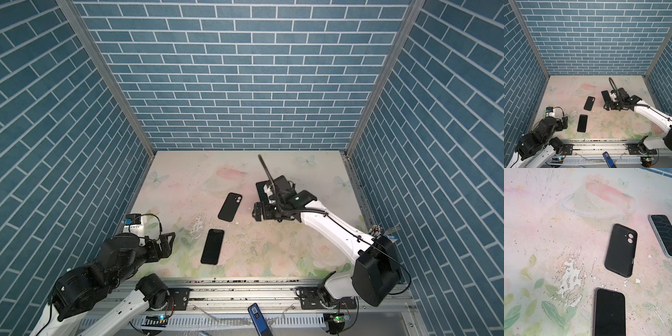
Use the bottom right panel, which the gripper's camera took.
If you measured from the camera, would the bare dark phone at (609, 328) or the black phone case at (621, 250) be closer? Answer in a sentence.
Pretty sure it's the bare dark phone.

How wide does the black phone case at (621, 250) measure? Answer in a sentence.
It's about 3 inches across.

